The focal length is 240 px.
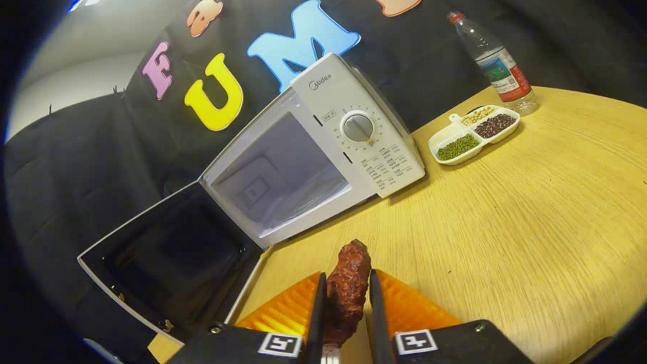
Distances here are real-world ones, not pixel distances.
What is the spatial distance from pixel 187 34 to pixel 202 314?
1255 mm

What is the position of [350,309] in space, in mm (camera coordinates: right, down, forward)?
(13, 80, 110)

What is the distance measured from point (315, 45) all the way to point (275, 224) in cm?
64.2

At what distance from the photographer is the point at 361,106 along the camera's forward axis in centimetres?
27.8

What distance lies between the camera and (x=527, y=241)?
0.12 metres

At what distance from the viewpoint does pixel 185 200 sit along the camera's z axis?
15.96 inches

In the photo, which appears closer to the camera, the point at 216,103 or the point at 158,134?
the point at 216,103

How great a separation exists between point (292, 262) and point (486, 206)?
309mm

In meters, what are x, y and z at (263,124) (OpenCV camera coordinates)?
(-0.094, -0.101, 0.345)

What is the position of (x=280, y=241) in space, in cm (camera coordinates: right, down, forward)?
(-9.0, 13.9, 46.7)

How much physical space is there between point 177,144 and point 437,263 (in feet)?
3.88

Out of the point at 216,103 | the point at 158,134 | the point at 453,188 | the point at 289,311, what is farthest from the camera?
the point at 158,134

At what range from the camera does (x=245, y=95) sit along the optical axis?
0.80 m

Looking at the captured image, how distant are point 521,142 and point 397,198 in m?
0.20

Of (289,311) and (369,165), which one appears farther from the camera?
(369,165)

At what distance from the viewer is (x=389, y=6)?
52.4 cm

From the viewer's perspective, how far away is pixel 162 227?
33.1cm

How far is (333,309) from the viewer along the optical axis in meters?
0.11

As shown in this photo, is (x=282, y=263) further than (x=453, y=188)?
Yes

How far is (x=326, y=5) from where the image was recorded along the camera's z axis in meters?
0.58

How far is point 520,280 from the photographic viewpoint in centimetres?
10.4

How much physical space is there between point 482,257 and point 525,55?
76.9cm

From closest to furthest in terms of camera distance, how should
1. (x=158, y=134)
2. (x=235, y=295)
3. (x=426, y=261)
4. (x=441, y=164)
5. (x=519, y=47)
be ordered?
(x=426, y=261) → (x=441, y=164) → (x=235, y=295) → (x=519, y=47) → (x=158, y=134)
